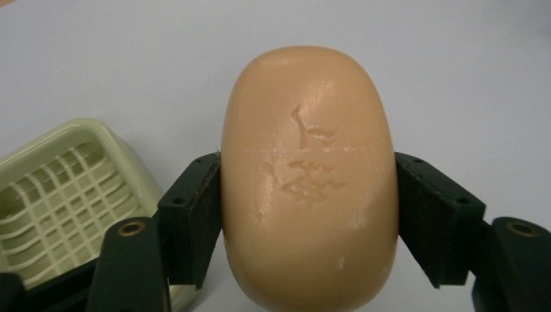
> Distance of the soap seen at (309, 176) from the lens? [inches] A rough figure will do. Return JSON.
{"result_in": 3}
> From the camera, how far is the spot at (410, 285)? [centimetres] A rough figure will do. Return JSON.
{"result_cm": 15}
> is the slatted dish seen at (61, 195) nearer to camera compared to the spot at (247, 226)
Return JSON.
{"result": false}
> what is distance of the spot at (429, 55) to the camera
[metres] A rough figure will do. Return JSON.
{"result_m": 0.22}
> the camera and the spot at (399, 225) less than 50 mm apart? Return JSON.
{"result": false}
